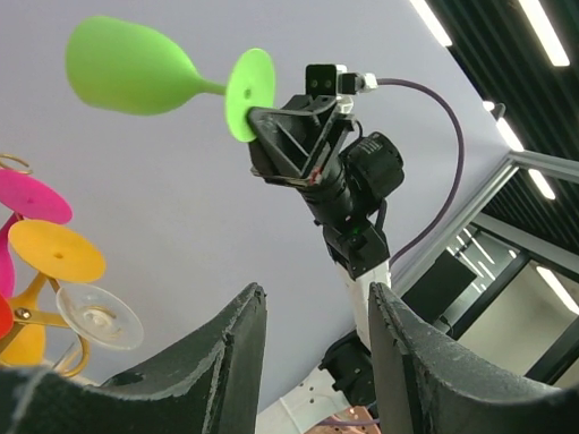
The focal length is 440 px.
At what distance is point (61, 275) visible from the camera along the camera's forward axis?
34.3cm

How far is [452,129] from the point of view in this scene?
37.11 inches

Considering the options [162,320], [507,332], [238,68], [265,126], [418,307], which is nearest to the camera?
[238,68]

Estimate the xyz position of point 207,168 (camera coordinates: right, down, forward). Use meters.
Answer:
(-0.148, -0.089, 0.825)

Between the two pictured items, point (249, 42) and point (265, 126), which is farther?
point (249, 42)

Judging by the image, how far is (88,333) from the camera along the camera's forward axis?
12.07 inches

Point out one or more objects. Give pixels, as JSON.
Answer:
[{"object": "green glass", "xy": [134, 67]}]

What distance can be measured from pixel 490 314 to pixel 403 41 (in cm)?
403.5

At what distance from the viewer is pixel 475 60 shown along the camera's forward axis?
121.58 inches

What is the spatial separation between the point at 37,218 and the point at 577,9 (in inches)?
99.31

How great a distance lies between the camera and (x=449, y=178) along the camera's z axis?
38.71 inches

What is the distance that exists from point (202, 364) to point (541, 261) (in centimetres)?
484.6

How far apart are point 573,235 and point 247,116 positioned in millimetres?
4509

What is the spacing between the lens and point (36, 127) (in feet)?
2.400

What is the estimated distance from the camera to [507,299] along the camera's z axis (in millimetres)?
4213

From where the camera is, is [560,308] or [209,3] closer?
[209,3]

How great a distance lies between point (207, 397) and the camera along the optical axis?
0.224ft

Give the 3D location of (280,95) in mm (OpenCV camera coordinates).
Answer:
(-15, -220, 816)
